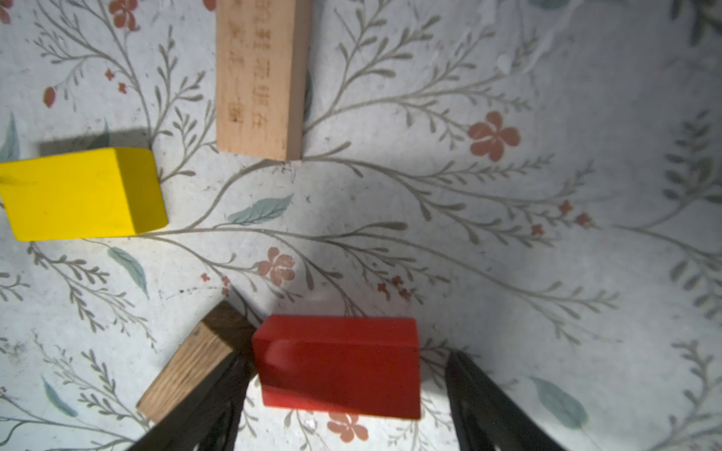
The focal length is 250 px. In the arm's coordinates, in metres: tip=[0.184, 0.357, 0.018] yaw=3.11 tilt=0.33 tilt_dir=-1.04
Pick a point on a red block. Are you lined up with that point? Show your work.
Red block: at (332, 363)
Where the gripper would land: (351, 365)
Gap right in the picture ≈ -0.005 m
Gap up in the picture ≈ 0.006 m
Picture right, in the arm's axes = (cos(yaw), sin(yaw)) = (cos(3.11), sin(3.11)) = (-1.000, 0.032)
Picture up, in the arm's axes = (-sin(yaw), cos(yaw)) = (-0.032, -1.000)
Move = gap right × picture right + gap up × picture up = -0.005 × (-1.000, 0.032) + 0.006 × (-0.032, -1.000) = (0.005, -0.006) m
Target = tip + move = (0.184, 0.357) + (0.005, -0.006) = (0.189, 0.351) m
Length of the move = √(0.005² + (-0.006)²) = 0.008 m
Lined up (within 0.02 m)? 0.008 < 0.02, so yes
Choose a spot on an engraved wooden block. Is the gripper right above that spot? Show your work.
Engraved wooden block: at (261, 29)
Where the gripper would land: (351, 365)
Gap right in the picture ≈ -0.025 m
Gap up in the picture ≈ 0.104 m
Picture right, in the arm's axes = (cos(yaw), sin(yaw)) = (cos(3.11), sin(3.11)) = (-1.000, 0.032)
Picture up, in the arm's axes = (-sin(yaw), cos(yaw)) = (-0.032, -1.000)
Move = gap right × picture right + gap up × picture up = -0.025 × (-1.000, 0.032) + 0.104 × (-0.032, -1.000) = (0.022, -0.105) m
Target = tip + move = (0.184, 0.357) + (0.022, -0.105) = (0.206, 0.252) m
Length of the move = √(0.022² + (-0.105)²) = 0.107 m
Lined up (within 0.02 m)? 0.107 ≥ 0.02, so no
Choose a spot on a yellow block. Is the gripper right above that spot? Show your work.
Yellow block: at (91, 193)
Where the gripper would land: (351, 365)
Gap right in the picture ≈ -0.095 m
Gap up in the picture ≈ 0.060 m
Picture right, in the arm's axes = (cos(yaw), sin(yaw)) = (cos(3.11), sin(3.11)) = (-1.000, 0.032)
Picture up, in the arm's axes = (-sin(yaw), cos(yaw)) = (-0.032, -1.000)
Move = gap right × picture right + gap up × picture up = -0.095 × (-1.000, 0.032) + 0.060 × (-0.032, -1.000) = (0.093, -0.063) m
Target = tip + move = (0.184, 0.357) + (0.093, -0.063) = (0.277, 0.294) m
Length of the move = √(0.093² + (-0.063)²) = 0.112 m
Lined up (within 0.02 m)? 0.112 ≥ 0.02, so no
